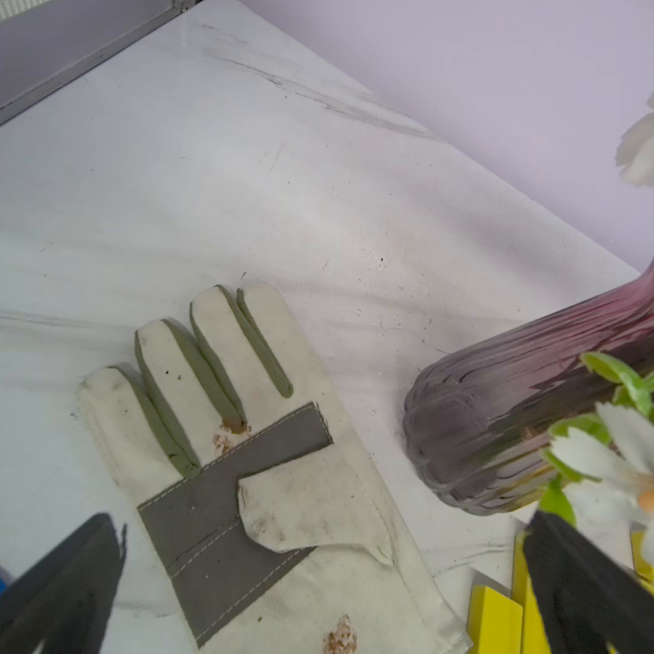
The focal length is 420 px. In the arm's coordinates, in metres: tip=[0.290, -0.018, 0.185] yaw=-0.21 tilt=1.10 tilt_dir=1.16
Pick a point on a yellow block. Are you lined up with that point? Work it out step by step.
Yellow block: at (494, 619)
Spot straight below the gripper: (218, 576)
Gap right in the picture: about 0.173 m
Gap up in the picture: about -0.019 m
Picture right, in the arm's axes = (cos(yaw), sin(yaw)) = (cos(-0.21), sin(-0.21)) = (0.978, -0.208)
Picture up, in the arm's axes = (-sin(yaw), cos(yaw)) = (0.208, 0.978)
Move = gap right * picture right + gap up * picture up = 0.173 * (0.978, -0.208) + (-0.019) * (0.208, 0.978) = (0.165, -0.055) m
Target = tip + move = (0.290, -0.018) + (0.165, -0.055) = (0.455, -0.073) m
Length of the move = sqrt(0.165^2 + (-0.055)^2) = 0.174 m
Lined up (within 0.02 m)? 0.174 >= 0.02, so no
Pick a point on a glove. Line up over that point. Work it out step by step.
Glove: at (235, 455)
Spot straight below the gripper: (218, 576)
Gap right in the picture: about 0.002 m
Gap up in the picture: about 0.060 m
Picture right, in the arm's axes = (cos(yaw), sin(yaw)) = (cos(-0.21), sin(-0.21)) = (0.978, -0.208)
Picture up, in the arm's axes = (-sin(yaw), cos(yaw)) = (0.208, 0.978)
Move = gap right * picture right + gap up * picture up = 0.002 * (0.978, -0.208) + 0.060 * (0.208, 0.978) = (0.014, 0.058) m
Target = tip + move = (0.290, -0.018) + (0.014, 0.058) = (0.304, 0.040) m
Length of the move = sqrt(0.014^2 + 0.058^2) = 0.060 m
Lined up already (within 0.02 m)? 0.060 >= 0.02, so no
